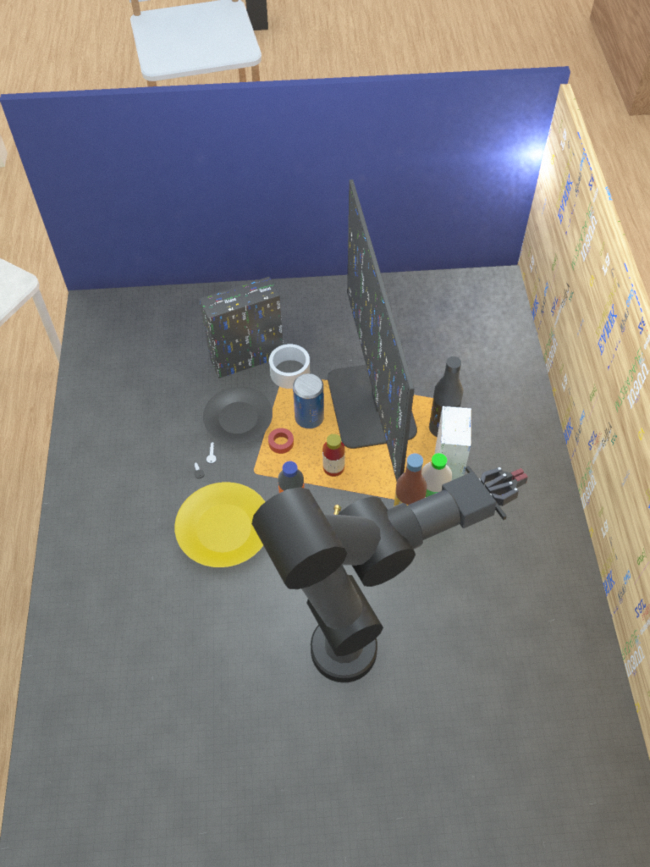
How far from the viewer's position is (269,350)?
6.749 ft

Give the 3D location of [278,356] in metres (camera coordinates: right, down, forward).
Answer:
(-0.106, -0.179, 2.062)

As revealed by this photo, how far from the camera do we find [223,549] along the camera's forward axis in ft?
5.944

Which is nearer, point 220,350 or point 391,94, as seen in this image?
point 391,94

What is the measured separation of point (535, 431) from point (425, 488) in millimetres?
383

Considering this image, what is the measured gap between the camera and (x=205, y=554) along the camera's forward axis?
5.906 ft

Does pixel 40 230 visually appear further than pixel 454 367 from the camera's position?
Yes

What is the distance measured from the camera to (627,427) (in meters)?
1.586

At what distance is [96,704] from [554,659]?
0.857m

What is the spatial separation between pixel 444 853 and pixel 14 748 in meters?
0.775

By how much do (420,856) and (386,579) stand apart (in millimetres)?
491

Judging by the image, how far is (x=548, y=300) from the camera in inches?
79.73

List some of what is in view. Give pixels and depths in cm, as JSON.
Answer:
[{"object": "bottle", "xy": [333, 455], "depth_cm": 184.6}, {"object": "monitor", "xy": [378, 357], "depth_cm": 178.9}]

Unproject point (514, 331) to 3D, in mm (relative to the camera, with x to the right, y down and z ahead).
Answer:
(452, -244, 2134)

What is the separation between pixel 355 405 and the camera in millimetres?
2002

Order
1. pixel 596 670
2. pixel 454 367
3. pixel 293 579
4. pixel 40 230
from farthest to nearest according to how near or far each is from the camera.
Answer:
1. pixel 40 230
2. pixel 454 367
3. pixel 596 670
4. pixel 293 579

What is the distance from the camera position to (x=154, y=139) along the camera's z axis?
190.0 centimetres

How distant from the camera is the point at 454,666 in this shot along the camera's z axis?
1676mm
